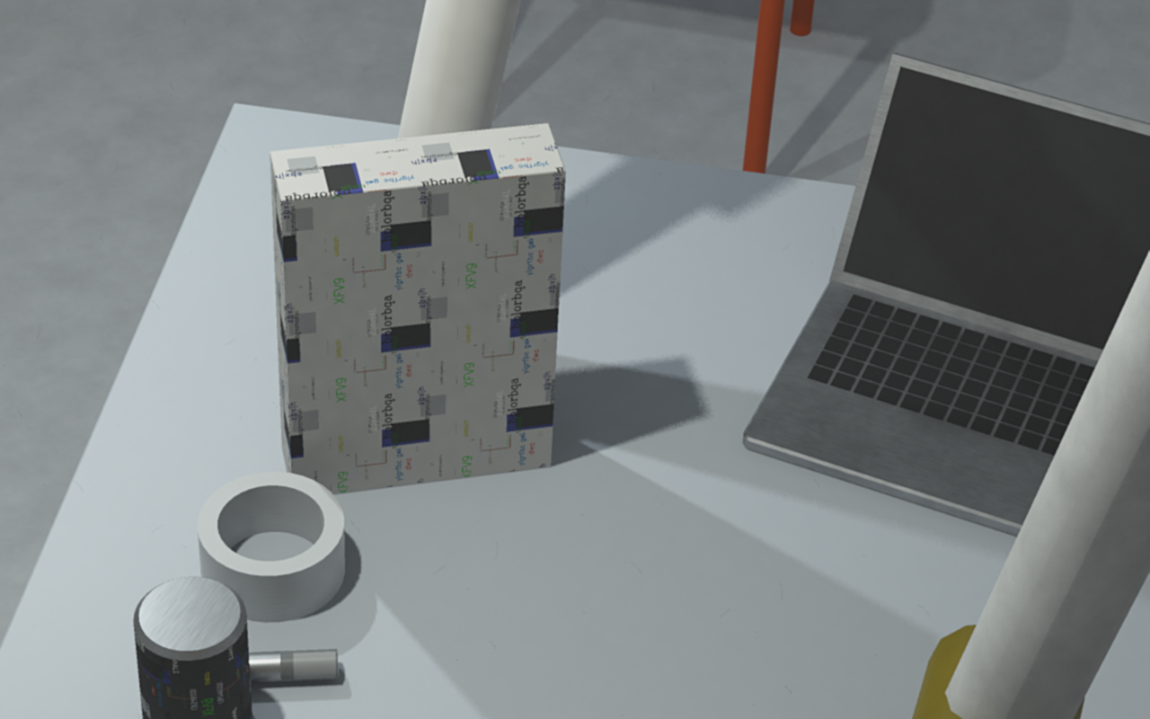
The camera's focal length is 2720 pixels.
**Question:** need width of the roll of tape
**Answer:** 0.10 m

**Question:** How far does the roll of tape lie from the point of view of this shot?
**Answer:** 1.99 m

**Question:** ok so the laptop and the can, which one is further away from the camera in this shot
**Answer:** the laptop

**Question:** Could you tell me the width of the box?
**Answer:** 0.20 m

